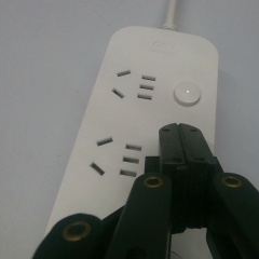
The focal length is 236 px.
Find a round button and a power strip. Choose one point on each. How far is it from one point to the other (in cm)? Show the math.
Round button: at (187, 93), depth ≈ 12.6 cm
Power strip: at (139, 108), depth ≈ 12.2 cm
Offset across the image ≈ 2.7 cm
Depth offset = 12.6 - 12.2 = 0.4 cm
Total distance = √(offset across the image² + depth offset²) = √(2.7² + 0.4²) = 2.7 cm
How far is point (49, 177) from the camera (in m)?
0.134
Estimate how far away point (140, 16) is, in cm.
19.6
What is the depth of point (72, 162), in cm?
10.7
